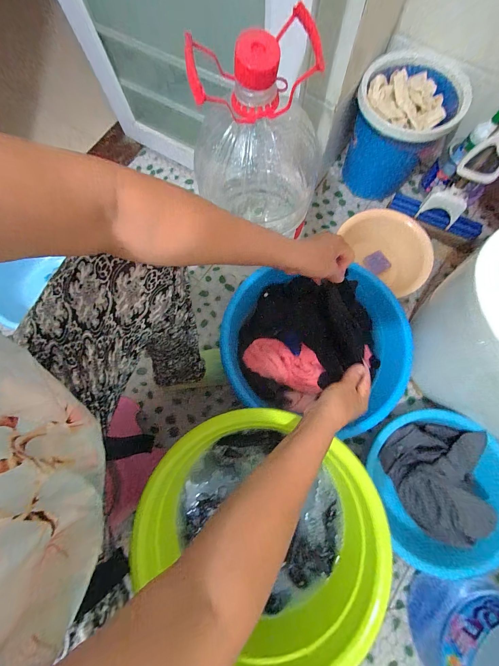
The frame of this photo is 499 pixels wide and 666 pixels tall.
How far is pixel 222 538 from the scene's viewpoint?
0.805 ft

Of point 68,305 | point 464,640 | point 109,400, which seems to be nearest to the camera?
point 68,305

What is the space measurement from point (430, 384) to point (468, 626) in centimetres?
47.6

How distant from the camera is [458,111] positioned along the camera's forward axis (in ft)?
2.15

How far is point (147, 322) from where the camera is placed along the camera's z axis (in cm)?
37.1

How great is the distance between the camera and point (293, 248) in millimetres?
341

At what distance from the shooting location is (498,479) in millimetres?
635

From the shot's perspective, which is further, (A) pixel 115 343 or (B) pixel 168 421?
(B) pixel 168 421

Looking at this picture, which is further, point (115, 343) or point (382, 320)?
point (382, 320)

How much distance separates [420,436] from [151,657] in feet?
2.28

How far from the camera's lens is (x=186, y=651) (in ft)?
0.59

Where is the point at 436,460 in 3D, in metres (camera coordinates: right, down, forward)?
(0.444, 0.303, 0.631)

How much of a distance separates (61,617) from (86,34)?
1.15 metres

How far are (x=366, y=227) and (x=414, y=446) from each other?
2.060 feet

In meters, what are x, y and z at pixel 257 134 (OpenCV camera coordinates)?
(0.013, -0.316, 0.424)

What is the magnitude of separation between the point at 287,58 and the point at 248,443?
672 millimetres

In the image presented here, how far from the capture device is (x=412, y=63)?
27.41 inches

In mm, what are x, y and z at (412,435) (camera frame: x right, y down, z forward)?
(414, 261, 673)

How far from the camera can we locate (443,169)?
31.83 inches

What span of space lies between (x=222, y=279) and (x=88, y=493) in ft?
2.18

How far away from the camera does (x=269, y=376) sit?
64.2 cm

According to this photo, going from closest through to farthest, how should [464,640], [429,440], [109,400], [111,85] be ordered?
[109,400] → [464,640] → [429,440] → [111,85]

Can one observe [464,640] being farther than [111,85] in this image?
No
